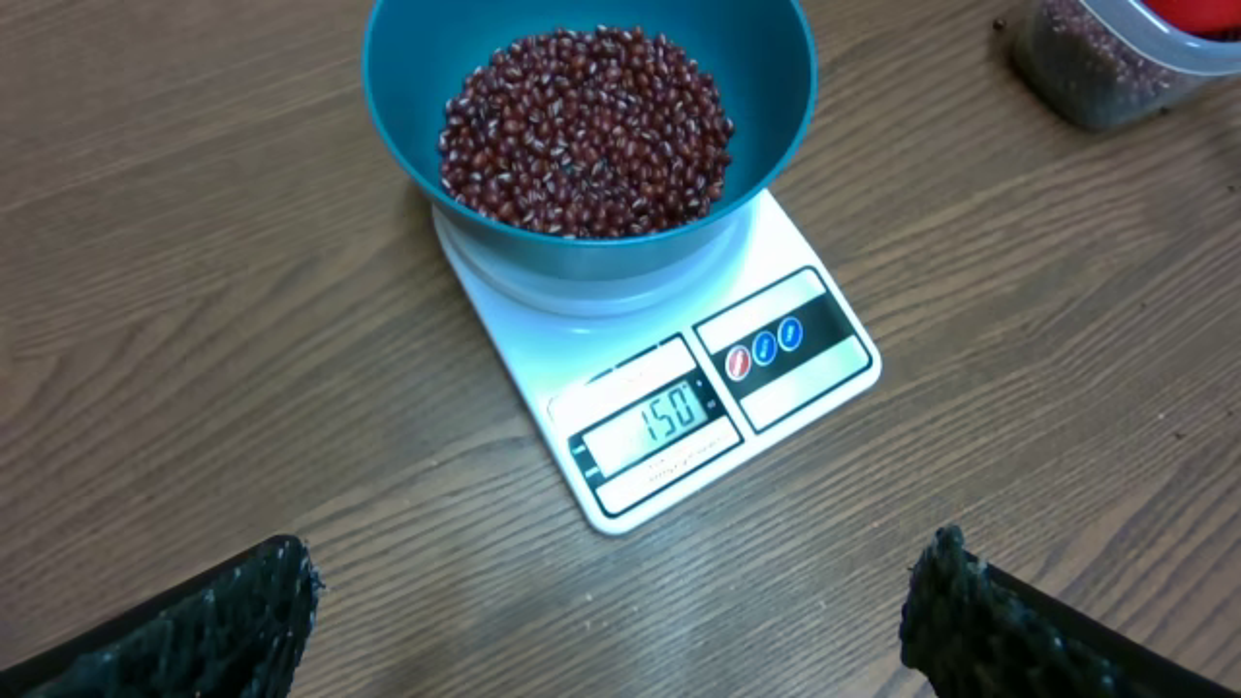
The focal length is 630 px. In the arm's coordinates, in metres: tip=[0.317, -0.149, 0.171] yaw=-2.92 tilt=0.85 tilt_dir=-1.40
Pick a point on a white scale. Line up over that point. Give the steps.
White scale: at (683, 361)
Spot straight below the gripper: (595, 598)
Offset right in the image ≈ 0.035 m
Offset up in the image ≈ 0.097 m
Image right, in the arm's axes = (cos(yaw), sin(yaw)) = (cos(-2.92), sin(-2.92)) = (-0.976, -0.220)
Image up, in the arm's axes = (-sin(yaw), cos(yaw)) = (0.220, -0.976)
Move = offset right × image right + offset up × image up = 0.035 × (-0.976, -0.220) + 0.097 × (0.220, -0.976) = (-0.013, -0.102) m
Goal = tip + move = (0.317, -0.149) + (-0.013, -0.102) = (0.304, -0.251) m
Distance to move = √((-0.013)² + (-0.102)²) = 0.103 m
Already lined up (within 0.02 m)? 0.103 ≥ 0.02, so no
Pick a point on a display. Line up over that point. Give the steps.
Display: at (669, 413)
Spot straight below the gripper: (595, 598)
Offset right in the image ≈ 0.029 m
Offset up in the image ≈ 0.074 m
Image right, in the arm's axes = (cos(yaw), sin(yaw)) = (cos(-2.92), sin(-2.92)) = (-0.976, -0.220)
Image up, in the arm's axes = (-sin(yaw), cos(yaw)) = (0.220, -0.976)
Move = offset right × image right + offset up × image up = 0.029 × (-0.976, -0.220) + 0.074 × (0.220, -0.976) = (-0.012, -0.079) m
Goal = tip + move = (0.317, -0.149) + (-0.012, -0.079) = (0.305, -0.228) m
Distance to move = √((-0.012)² + (-0.079)²) = 0.080 m
Already lined up (within 0.02 m)? 0.080 ≥ 0.02, so no
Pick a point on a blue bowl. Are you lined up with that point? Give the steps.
Blue bowl: at (433, 39)
Spot straight below the gripper: (595, 598)
Offset right in the image ≈ -0.074 m
Offset up in the image ≈ 0.212 m
Image right, in the arm's axes = (cos(yaw), sin(yaw)) = (cos(-2.92), sin(-2.92)) = (-0.976, -0.220)
Image up, in the arm's axes = (-sin(yaw), cos(yaw)) = (0.220, -0.976)
Move = offset right × image right + offset up × image up = -0.074 × (-0.976, -0.220) + 0.212 × (0.220, -0.976) = (0.119, -0.191) m
Goal = tip + move = (0.317, -0.149) + (0.119, -0.191) = (0.436, -0.340) m
Distance to move = √(0.119² + (-0.191)²) = 0.225 m
Lined up (within 0.02 m)? 0.225 ≥ 0.02, so no
